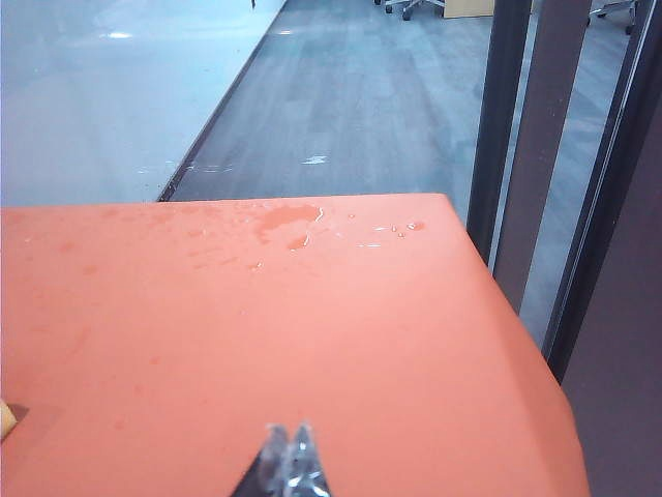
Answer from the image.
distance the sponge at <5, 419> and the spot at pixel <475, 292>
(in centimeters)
32.6
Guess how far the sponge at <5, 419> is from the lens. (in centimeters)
28.3
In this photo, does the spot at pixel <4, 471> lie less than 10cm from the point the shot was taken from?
no
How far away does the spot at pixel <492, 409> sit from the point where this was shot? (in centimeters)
28.2
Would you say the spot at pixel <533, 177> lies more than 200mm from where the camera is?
yes
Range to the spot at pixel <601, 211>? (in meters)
0.491
